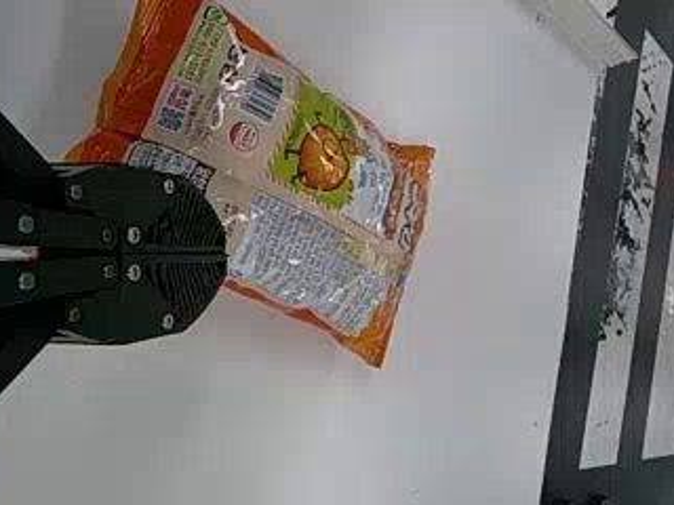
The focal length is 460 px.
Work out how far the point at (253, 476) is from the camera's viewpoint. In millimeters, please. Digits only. 318
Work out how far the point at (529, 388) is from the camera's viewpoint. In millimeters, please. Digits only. 500
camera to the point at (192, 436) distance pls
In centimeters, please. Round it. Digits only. 30
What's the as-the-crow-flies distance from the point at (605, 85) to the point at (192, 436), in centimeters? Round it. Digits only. 239
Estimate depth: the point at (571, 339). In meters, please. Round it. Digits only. 1.98
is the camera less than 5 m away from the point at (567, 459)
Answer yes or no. Yes
